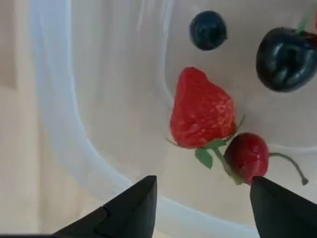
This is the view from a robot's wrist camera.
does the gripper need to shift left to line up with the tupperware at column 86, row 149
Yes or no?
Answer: yes
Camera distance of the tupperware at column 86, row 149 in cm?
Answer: about 16.0 centimetres
